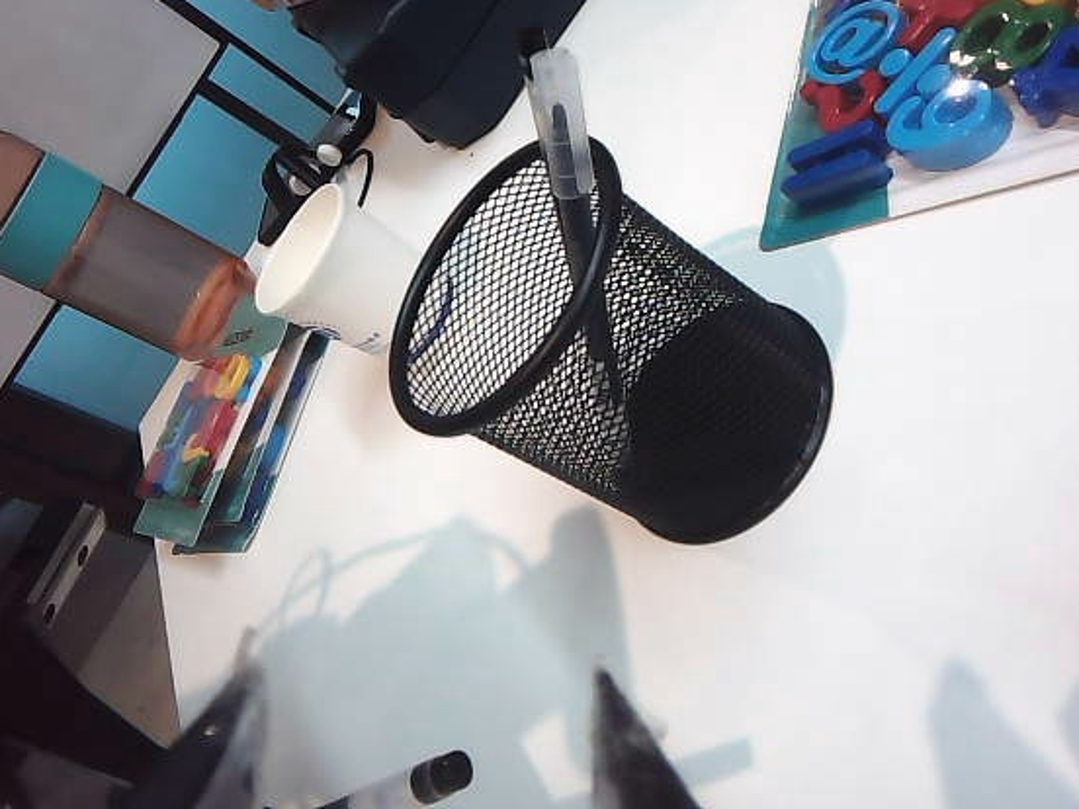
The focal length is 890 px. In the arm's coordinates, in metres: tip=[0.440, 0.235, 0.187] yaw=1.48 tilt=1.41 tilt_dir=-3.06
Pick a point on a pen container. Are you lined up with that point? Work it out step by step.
Pen container: at (646, 380)
Spot straight below the gripper: below the picture
Error right in the picture ≈ -0.025 m
Error up in the picture ≈ 0.114 m
Picture right, in the arm's axes = (cos(yaw), sin(yaw)) = (cos(1.48), sin(1.48)) = (0.091, 0.996)
Picture up, in the arm's axes = (-sin(yaw), cos(yaw)) = (-0.996, 0.091)
Move = error right · picture right + error up · picture up = -0.025 · (0.091, 0.996) + 0.114 · (-0.996, 0.091) = (-0.116, -0.015) m
Goal = tip + move = (0.440, 0.235) + (-0.116, -0.015) = (0.324, 0.220) m
Distance to move = √((-0.116)² + (-0.015)²) = 0.117 m
Lined up (within 0.02 m)? 0.117 ≥ 0.02, so no
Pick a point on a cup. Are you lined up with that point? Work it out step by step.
Cup: at (337, 272)
Spot straight below the gripper: below the picture
Error right in the picture ≈ -0.174 m
Error up in the picture ≈ 0.263 m
Picture right, in the arm's axes = (cos(yaw), sin(yaw)) = (cos(1.48), sin(1.48)) = (0.091, 0.996)
Picture up, in the arm's axes = (-sin(yaw), cos(yaw)) = (-0.996, 0.091)
Move = error right · picture right + error up · picture up = -0.174 · (0.091, 0.996) + 0.263 · (-0.996, 0.091) = (-0.278, -0.149) m
Goal = tip + move = (0.440, 0.235) + (-0.278, -0.149) = (0.162, 0.086) m
Distance to move = √((-0.278)² + (-0.149)²) = 0.315 m
Lined up (within 0.02 m)? 0.315 ≥ 0.02, so no
